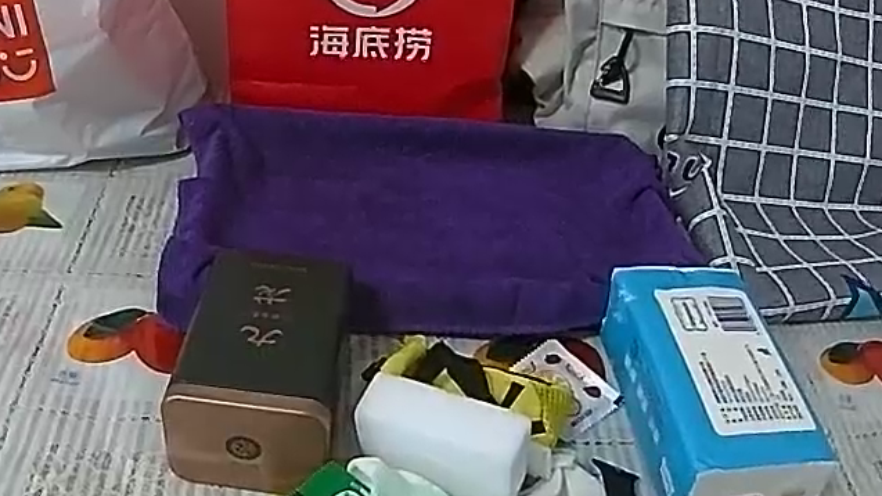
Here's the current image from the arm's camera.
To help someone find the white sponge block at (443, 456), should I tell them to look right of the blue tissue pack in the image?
No

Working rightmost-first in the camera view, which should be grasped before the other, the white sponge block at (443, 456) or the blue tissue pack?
The blue tissue pack

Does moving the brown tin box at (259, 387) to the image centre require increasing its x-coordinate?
Yes

